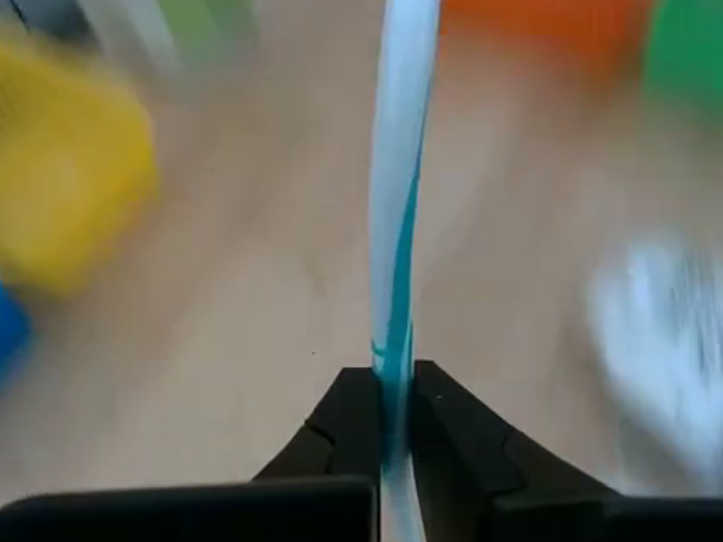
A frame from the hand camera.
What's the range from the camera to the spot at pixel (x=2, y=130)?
approximately 352 mm
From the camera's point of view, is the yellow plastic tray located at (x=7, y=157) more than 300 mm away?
yes
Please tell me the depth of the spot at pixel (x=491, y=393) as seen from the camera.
approximately 271 mm
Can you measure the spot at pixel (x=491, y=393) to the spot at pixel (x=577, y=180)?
approximately 143 mm
